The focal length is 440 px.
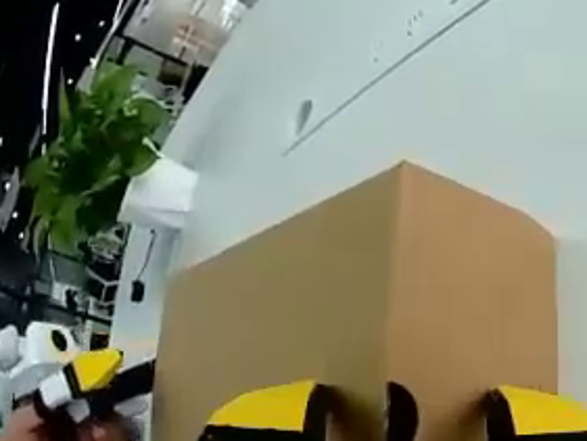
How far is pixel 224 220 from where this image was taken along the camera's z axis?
0.61 metres

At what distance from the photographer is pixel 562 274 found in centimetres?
16.2

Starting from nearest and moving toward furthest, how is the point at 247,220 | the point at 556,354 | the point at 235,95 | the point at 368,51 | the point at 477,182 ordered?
the point at 556,354
the point at 477,182
the point at 368,51
the point at 247,220
the point at 235,95

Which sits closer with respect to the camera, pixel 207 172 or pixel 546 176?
pixel 546 176

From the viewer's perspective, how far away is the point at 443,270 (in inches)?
4.81

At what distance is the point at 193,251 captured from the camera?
718 mm

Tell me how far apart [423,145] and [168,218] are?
62.2 cm

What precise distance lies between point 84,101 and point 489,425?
75.6cm

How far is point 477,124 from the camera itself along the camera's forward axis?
235mm

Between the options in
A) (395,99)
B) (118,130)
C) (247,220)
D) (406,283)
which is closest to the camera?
(406,283)

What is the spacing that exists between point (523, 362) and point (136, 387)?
0.32 m

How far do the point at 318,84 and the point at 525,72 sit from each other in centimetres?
28.2

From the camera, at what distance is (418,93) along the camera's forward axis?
29.6 cm

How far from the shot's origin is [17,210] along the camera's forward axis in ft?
14.81

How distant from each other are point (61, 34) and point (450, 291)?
6.14 metres

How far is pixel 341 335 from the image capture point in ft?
0.41

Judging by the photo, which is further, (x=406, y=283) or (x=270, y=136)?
(x=270, y=136)

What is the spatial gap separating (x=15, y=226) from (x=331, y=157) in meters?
5.29

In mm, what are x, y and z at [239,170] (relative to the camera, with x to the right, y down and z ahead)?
(-78, -69, 618)

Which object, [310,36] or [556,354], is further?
[310,36]

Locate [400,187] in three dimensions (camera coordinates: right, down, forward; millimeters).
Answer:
(31, -10, 125)

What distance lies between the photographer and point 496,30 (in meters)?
0.24

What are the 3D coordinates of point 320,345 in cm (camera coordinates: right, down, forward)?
(0.8, 3.9, 13.4)
